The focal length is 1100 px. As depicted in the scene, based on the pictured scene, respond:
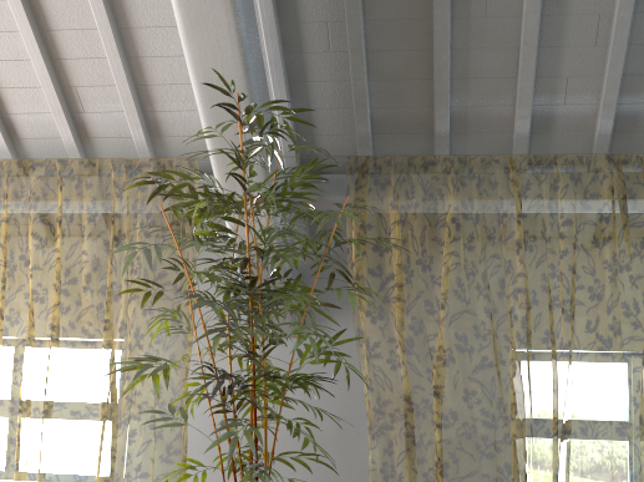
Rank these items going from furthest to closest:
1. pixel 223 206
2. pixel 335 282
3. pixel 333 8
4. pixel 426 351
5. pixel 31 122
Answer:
pixel 426 351, pixel 335 282, pixel 31 122, pixel 333 8, pixel 223 206

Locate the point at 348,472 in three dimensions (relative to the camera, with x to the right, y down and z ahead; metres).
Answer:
(0.16, 1.41, 6.70)

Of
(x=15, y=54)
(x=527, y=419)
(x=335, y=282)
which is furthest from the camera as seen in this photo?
(x=527, y=419)

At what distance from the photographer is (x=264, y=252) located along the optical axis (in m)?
4.67

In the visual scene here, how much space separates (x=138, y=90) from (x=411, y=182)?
266 inches

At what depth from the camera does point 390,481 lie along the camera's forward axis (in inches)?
467

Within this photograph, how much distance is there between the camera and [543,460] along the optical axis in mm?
11427

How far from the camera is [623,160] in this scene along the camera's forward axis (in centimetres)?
1186

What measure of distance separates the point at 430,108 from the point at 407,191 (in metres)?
6.13

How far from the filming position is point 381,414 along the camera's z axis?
12.2 metres

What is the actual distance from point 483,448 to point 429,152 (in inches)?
236

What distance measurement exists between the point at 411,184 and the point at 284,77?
6754 millimetres

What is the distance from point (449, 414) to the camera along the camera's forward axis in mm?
11765

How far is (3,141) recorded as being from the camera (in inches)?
253

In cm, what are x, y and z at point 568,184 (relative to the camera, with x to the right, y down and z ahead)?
(258, -58, 1182)

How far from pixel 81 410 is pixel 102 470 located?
5.73 m

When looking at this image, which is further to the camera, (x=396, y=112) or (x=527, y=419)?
(x=527, y=419)

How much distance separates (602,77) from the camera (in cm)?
580

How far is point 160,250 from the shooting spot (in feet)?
15.7

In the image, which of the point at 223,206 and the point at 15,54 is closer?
the point at 223,206

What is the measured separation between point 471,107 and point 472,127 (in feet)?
0.50

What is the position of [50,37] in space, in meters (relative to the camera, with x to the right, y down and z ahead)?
(-1.44, -1.08, 5.84)

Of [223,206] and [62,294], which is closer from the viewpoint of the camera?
[223,206]
